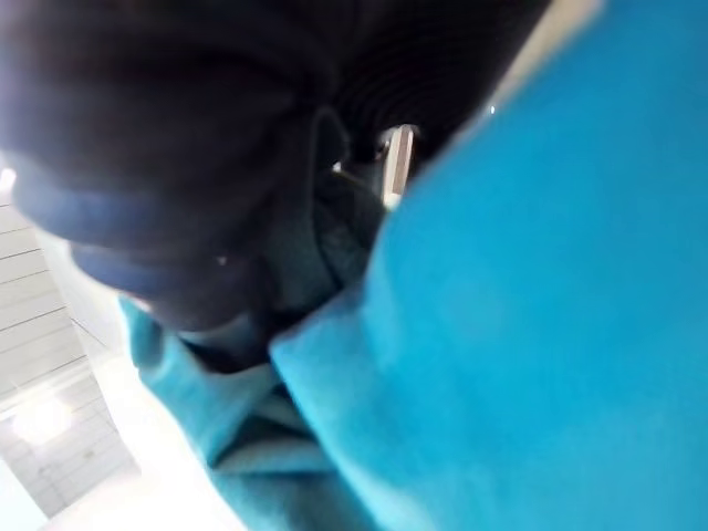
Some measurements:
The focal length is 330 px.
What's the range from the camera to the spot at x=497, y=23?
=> It's roughly 7.4 cm from the lens.
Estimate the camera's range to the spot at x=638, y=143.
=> Close to 3.5 cm.
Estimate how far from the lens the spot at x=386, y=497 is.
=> Roughly 6.4 cm from the viewpoint.
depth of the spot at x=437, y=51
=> The camera is 7.6 cm from the spot at x=437, y=51.
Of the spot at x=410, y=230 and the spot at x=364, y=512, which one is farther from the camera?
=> the spot at x=364, y=512
